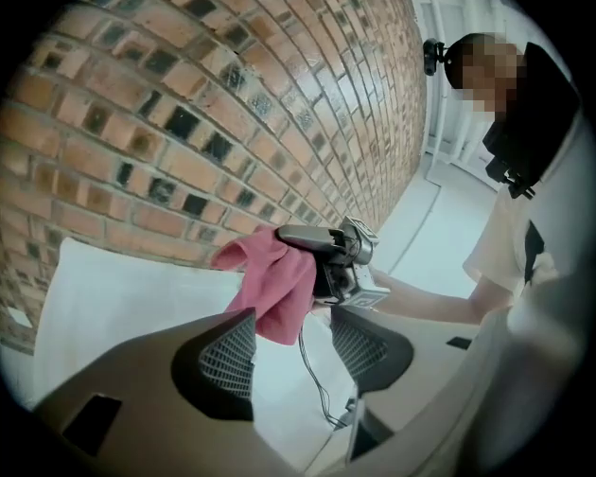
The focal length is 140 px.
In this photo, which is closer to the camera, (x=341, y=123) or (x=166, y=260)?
(x=166, y=260)

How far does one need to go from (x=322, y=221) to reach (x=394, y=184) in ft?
2.91

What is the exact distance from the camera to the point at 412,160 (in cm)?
104.6

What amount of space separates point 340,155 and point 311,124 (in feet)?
0.56

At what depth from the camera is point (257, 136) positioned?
251 mm

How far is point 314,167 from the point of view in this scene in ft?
1.31

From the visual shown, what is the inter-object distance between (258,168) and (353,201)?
0.53 m

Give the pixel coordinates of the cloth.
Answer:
[275, 291]

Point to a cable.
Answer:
(311, 370)

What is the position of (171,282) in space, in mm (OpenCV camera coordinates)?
(-305, 108, 269)

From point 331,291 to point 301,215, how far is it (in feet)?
1.14

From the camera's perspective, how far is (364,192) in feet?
2.33

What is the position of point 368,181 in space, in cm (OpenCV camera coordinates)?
(36.7, -29.7, 67.0)

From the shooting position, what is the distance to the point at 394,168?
81.8 centimetres

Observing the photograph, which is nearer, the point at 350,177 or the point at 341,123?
the point at 341,123

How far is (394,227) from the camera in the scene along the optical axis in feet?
4.68

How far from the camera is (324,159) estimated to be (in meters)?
0.40

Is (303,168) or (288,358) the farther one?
(288,358)

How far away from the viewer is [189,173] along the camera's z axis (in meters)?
0.21
